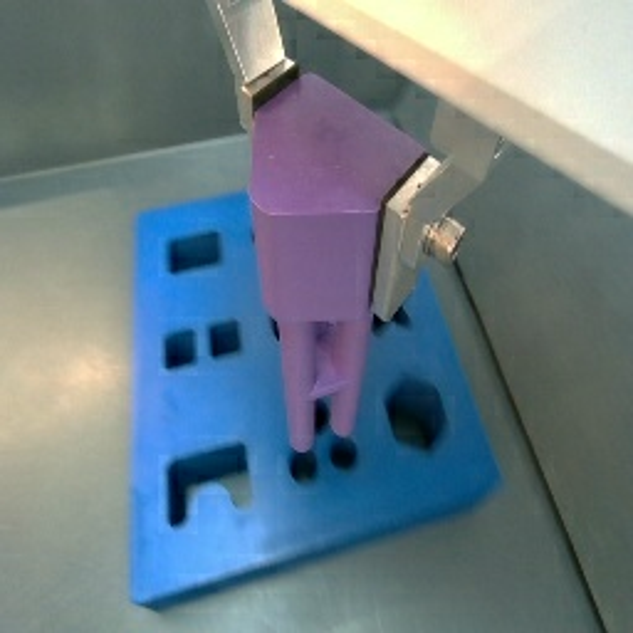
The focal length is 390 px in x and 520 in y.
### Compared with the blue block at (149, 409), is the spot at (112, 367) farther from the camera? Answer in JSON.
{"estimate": true}

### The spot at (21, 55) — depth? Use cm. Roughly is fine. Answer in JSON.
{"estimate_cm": 35}

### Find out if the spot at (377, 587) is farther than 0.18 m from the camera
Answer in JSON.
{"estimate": true}

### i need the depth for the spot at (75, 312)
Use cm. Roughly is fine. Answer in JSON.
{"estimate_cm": 34}

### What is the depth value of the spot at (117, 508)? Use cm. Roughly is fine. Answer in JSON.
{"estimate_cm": 28}

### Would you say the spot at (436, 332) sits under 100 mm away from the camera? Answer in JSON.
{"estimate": false}

